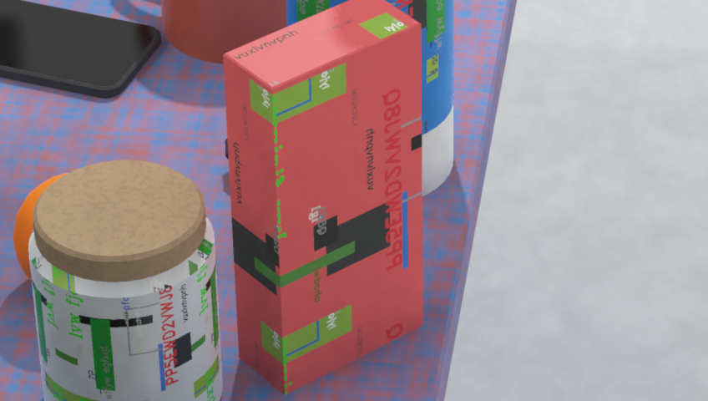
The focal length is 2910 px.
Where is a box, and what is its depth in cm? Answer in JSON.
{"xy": [326, 190], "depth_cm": 137.8}
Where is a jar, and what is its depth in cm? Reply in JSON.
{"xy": [125, 286], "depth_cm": 134.0}
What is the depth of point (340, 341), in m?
1.436
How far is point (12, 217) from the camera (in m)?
1.555
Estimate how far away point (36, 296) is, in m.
1.372
